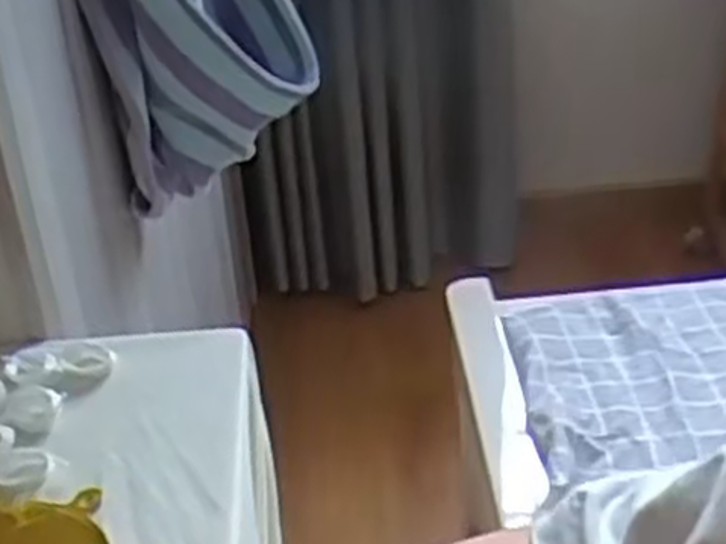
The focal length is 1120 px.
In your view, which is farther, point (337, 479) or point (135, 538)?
point (337, 479)

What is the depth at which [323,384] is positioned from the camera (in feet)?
5.842

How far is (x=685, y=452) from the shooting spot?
1.075 m

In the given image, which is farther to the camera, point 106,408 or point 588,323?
point 588,323

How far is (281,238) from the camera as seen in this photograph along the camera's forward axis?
6.330 feet

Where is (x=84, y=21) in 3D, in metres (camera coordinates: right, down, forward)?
(-0.210, -0.188, 0.829)

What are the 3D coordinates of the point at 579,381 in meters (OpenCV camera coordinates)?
(0.221, 0.111, 1.175)

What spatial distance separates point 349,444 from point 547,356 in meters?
0.595

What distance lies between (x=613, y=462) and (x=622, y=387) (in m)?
0.107

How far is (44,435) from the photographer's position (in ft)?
1.961

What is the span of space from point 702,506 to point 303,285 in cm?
176.3

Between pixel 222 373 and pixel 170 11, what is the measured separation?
32.5cm

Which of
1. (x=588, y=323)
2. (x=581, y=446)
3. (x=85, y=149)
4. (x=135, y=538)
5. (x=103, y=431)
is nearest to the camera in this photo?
(x=135, y=538)

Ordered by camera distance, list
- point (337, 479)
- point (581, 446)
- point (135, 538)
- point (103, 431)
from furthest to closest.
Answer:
point (337, 479) > point (581, 446) > point (103, 431) > point (135, 538)

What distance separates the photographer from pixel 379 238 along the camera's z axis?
2116 mm

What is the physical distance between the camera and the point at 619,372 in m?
1.191

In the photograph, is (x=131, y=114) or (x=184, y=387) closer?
(x=184, y=387)

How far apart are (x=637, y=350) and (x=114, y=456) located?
764 mm

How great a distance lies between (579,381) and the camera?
1175mm

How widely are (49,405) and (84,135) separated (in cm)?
28.8

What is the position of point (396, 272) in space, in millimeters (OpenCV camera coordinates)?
(66, 0, 2247)

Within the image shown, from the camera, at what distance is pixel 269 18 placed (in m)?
1.010

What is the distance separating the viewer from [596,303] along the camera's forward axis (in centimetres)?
131.1
